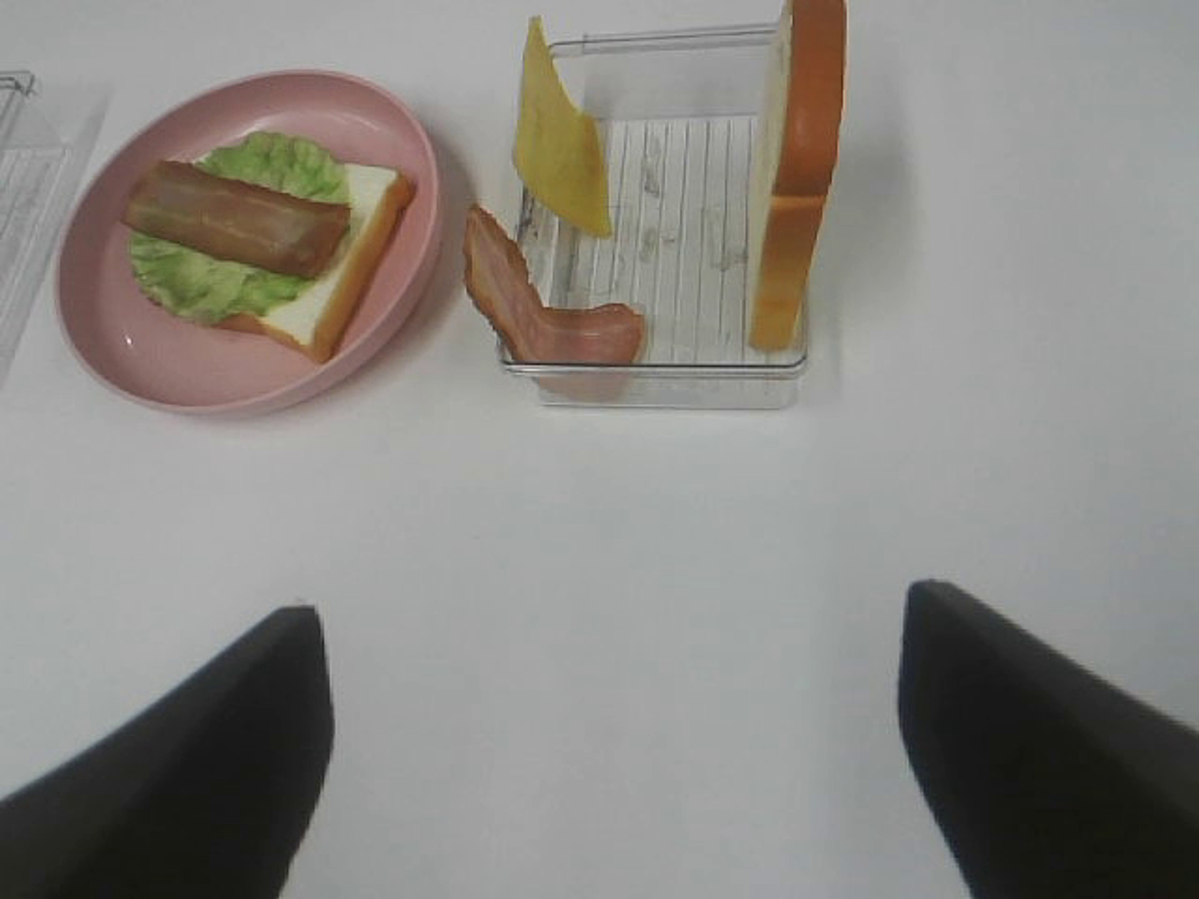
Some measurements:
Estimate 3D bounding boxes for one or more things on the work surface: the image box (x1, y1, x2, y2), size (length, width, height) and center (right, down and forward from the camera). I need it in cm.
pink plate: [58, 71, 442, 414], [20.7, 20.2, 3.7], [-17.5, -11.1, 48.7] cm

